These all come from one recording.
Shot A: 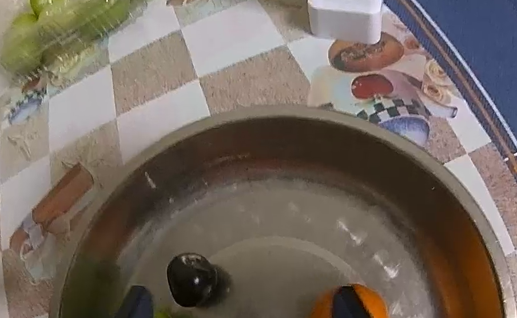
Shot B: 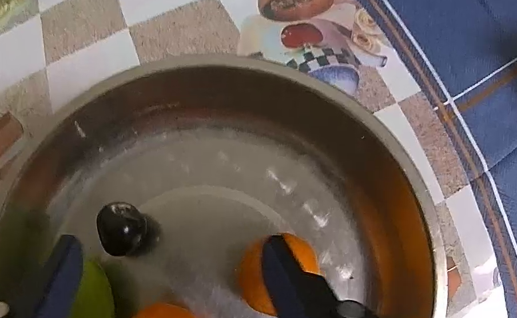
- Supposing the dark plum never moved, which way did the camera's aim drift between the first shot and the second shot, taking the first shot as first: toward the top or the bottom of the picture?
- The bottom.
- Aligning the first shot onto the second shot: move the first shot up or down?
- Up.
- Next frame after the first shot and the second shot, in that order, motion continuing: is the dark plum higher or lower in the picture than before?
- Higher.
